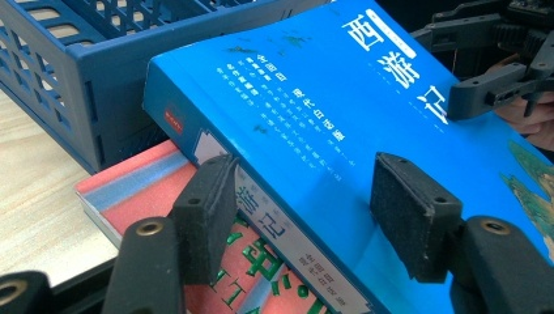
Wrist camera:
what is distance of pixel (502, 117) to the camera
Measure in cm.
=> Roughly 21 centimetres from the viewpoint.
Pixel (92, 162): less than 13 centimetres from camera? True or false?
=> False
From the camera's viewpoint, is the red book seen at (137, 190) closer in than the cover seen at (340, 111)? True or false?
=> True
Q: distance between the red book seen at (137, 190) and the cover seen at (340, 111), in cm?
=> Approximately 9 centimetres.
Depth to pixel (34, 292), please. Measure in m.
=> 0.05 metres or so.
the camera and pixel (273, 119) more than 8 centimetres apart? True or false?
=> True
